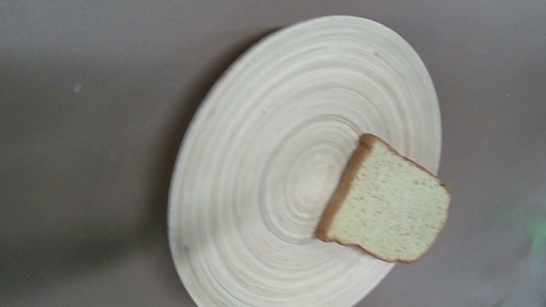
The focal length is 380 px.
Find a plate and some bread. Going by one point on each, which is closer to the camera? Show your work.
Plate: at (269, 142), depth ≈ 31.7 cm
Bread: at (386, 210), depth ≈ 39.9 cm
Depths: 31.7 < 39.9
Closer to the camera: plate
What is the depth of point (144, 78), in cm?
25.5
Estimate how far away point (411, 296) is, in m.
0.58
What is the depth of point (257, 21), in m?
0.29
